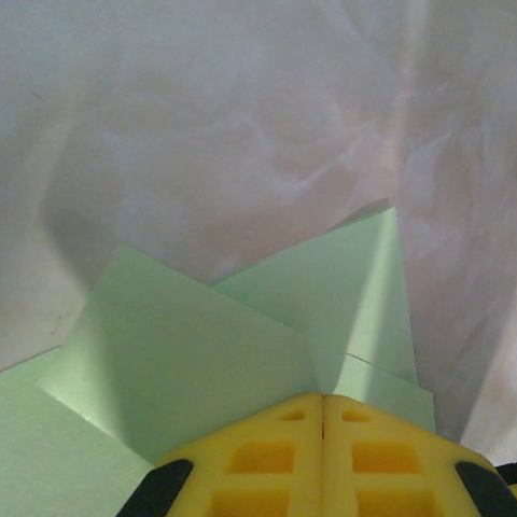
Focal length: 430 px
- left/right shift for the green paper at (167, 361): left: 1 inch
